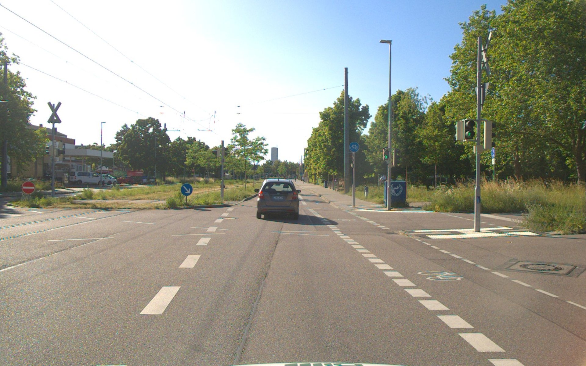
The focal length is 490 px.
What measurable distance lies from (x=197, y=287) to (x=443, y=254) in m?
5.75

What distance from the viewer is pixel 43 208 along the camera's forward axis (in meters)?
23.9

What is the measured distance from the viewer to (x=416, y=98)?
5732 cm

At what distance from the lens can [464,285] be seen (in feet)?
24.0

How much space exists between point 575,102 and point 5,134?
43.5 meters

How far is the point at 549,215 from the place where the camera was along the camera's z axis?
14562 mm

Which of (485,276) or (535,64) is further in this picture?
(535,64)

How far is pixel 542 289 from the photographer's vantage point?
701 cm

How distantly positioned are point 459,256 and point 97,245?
800cm

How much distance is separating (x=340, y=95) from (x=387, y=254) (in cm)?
4697

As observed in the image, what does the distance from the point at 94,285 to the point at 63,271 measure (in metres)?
1.33

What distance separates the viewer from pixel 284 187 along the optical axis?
18507mm

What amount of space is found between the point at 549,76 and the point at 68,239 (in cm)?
3408

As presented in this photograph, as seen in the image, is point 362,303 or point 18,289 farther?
point 18,289

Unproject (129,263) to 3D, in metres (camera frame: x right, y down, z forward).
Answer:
(-3.10, 1.47, 9.10)

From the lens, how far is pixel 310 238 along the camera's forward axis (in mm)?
13337

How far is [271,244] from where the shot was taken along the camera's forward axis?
11932 mm

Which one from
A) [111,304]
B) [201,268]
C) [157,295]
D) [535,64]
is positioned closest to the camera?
[111,304]

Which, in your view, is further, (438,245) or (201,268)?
(438,245)

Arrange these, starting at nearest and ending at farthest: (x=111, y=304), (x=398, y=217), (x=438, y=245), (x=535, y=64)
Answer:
(x=111, y=304) < (x=438, y=245) < (x=398, y=217) < (x=535, y=64)

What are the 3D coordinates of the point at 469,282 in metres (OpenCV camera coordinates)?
(2.64, 1.50, 7.56)

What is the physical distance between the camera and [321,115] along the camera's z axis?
2188 inches

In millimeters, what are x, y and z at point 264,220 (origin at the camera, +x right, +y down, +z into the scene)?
(-1287, 1464, 18954)
